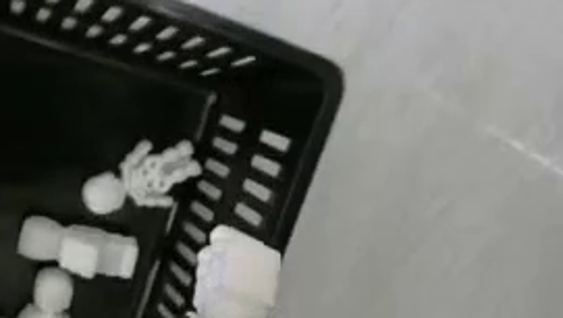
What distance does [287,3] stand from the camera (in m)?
0.21

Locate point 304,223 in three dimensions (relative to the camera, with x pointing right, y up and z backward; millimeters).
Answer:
(7, -22, -231)

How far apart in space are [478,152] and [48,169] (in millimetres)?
149

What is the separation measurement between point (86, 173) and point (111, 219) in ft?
0.05

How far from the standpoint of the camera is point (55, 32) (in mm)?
180

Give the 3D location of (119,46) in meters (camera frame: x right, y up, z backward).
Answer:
(-0.045, 0.031, -0.183)

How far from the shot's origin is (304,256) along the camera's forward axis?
233 millimetres

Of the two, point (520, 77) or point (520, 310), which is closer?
point (520, 77)

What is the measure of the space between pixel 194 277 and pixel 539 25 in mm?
146

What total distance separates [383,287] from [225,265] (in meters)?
0.15

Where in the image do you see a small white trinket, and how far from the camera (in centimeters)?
(239, 304), 10.7 centimeters

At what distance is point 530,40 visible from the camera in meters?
0.25

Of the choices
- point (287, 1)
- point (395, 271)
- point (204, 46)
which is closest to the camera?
point (204, 46)

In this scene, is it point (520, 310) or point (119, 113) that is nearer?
point (119, 113)

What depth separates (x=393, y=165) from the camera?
9.41 inches

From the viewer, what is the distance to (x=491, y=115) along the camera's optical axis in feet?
0.82

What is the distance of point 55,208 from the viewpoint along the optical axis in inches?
7.52

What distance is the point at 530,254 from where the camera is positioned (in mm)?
270
